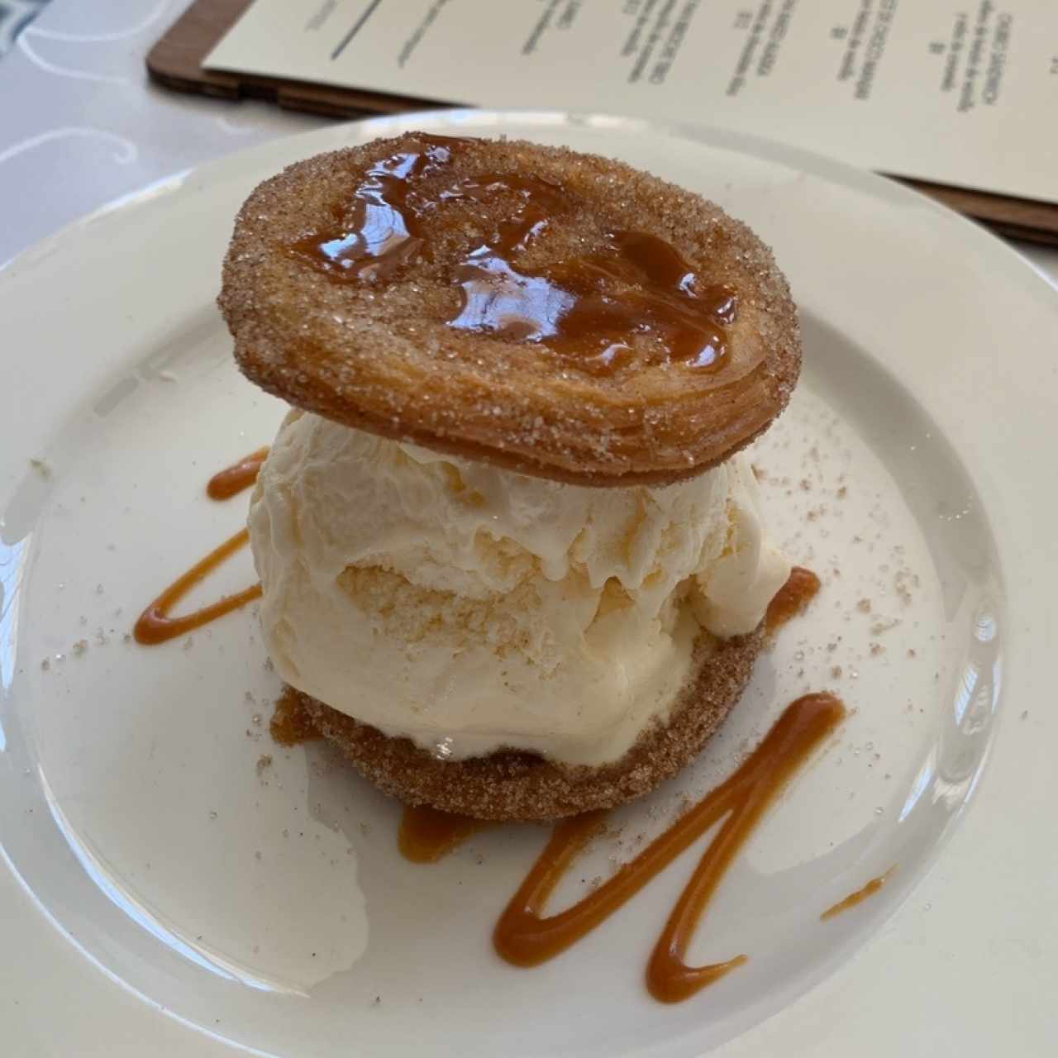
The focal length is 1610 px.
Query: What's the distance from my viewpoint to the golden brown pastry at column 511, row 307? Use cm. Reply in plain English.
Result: The golden brown pastry at column 511, row 307 appears at a camera distance of 22.6 centimetres.
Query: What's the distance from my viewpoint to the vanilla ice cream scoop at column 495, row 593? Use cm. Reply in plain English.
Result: The vanilla ice cream scoop at column 495, row 593 appears at a camera distance of 24.2 centimetres.
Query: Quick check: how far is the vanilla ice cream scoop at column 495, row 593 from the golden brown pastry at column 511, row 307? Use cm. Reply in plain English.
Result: In the real scene, the vanilla ice cream scoop at column 495, row 593 and the golden brown pastry at column 511, row 307 are separated by 4.4 centimetres, point to point.
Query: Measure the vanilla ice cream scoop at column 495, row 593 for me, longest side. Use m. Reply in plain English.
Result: The span of the vanilla ice cream scoop at column 495, row 593 along its longest direction is 0.077 metres.
